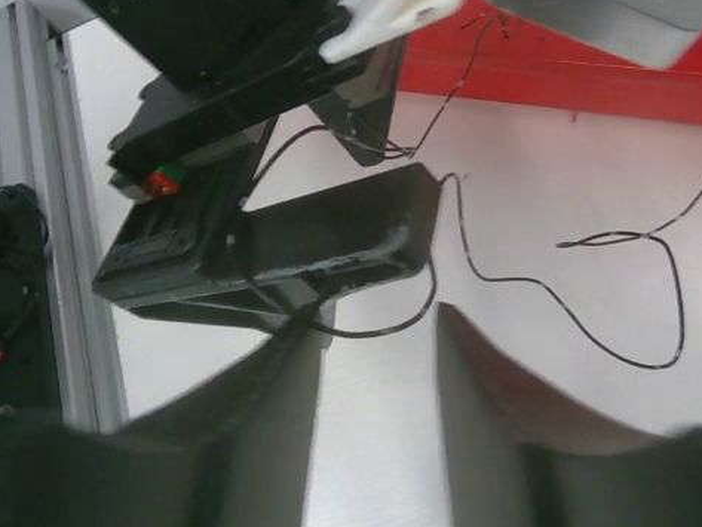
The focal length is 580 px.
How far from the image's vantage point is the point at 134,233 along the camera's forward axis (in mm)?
164

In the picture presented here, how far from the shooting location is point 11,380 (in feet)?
1.372

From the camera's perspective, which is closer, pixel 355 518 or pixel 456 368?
pixel 456 368

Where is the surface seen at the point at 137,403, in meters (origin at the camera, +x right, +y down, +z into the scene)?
(-0.144, 0.094, 0.398)

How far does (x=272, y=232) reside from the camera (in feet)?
0.442

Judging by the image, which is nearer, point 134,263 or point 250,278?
point 250,278

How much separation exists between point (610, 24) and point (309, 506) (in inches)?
12.42

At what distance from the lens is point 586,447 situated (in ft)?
0.218

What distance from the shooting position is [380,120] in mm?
240

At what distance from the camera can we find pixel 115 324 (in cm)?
42.3

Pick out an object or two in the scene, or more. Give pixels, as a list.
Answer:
- black strand (364, 334)

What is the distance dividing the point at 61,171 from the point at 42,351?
0.497ft

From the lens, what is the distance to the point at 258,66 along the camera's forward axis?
0.429 feet

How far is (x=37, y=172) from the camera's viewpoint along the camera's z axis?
0.486 meters

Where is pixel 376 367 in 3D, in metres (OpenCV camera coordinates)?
(0.016, 0.065, 0.363)

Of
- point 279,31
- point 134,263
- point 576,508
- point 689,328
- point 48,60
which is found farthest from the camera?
point 48,60

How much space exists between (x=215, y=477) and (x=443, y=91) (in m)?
0.378

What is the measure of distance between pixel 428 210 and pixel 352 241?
1.6 centimetres
